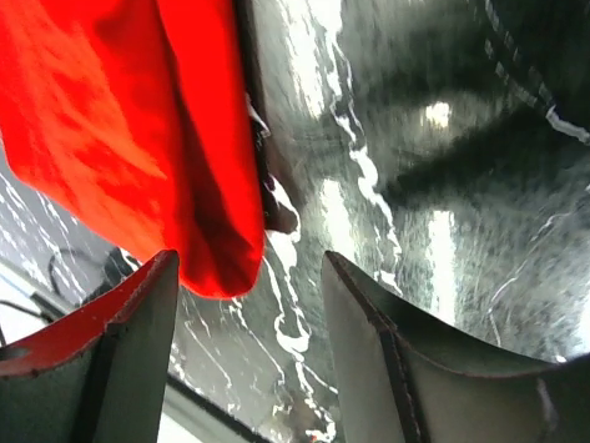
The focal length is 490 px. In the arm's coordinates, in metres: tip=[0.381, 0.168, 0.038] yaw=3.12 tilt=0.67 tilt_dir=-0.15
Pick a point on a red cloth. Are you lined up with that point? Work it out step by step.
Red cloth: pixel (79, 6)
Going straight down, the gripper lands at: (304, 202)
Error right in the picture ≈ -0.060 m
Error up in the picture ≈ 0.063 m
Picture right, in the arm's axes = (cos(yaw), sin(yaw)) = (cos(3.12), sin(3.12)) = (-1.000, 0.022)
Picture up, in the arm's axes = (-sin(yaw), cos(yaw)) = (-0.022, -1.000)
Move = error right × picture right + error up × picture up = -0.060 × (-1.000, 0.022) + 0.063 × (-0.022, -1.000) = (0.059, -0.064) m
New position = tip + move = (0.381, 0.168) + (0.059, -0.064) = (0.440, 0.104) m
Length of the move = √(0.059² + (-0.064)²) = 0.087 m
Lined up (within 0.02 m)? 0.087 ≥ 0.02, so no
